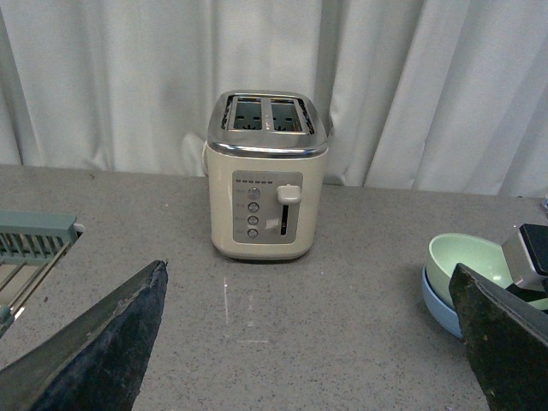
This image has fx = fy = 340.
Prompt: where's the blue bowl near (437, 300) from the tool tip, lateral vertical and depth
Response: right by 0.175 metres, down by 0.214 metres and forward by 0.203 metres

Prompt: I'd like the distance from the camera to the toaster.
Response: 0.405 metres

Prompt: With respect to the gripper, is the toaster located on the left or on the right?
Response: left

